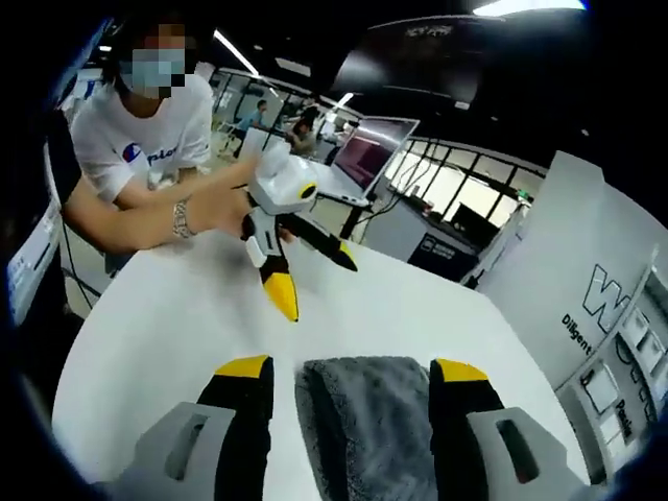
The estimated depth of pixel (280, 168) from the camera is 22.6 centimetres.
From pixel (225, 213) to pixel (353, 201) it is 32.2 centimetres.
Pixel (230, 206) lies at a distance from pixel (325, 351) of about 22.4 centimetres.
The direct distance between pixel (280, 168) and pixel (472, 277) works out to 265.4 centimetres.
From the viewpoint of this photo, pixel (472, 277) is 233.3 centimetres away.
